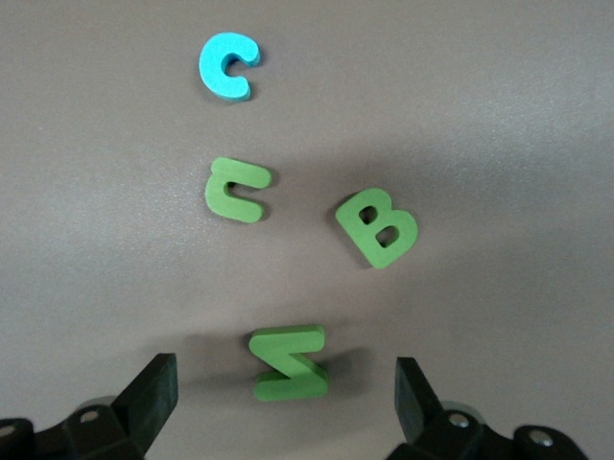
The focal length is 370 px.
Query: Before grasping the small bright green foam letter at (374, 200), what lateral and vertical alignment move is needed? Don't use digits.
Result: Right by thirty-six millimetres; up by seventy-seven millimetres
Query: Before grasping the small turquoise C-shaped letter at (226, 47), what lateral and vertical alignment move is needed? Don't use digits.
Result: Left by twenty-two millimetres; up by one hundred thirty-six millimetres
Query: Tell me how far the end effector's fingertips are from the green n-shaped letter at (299, 379). Don't use digits.
Result: Nine millimetres
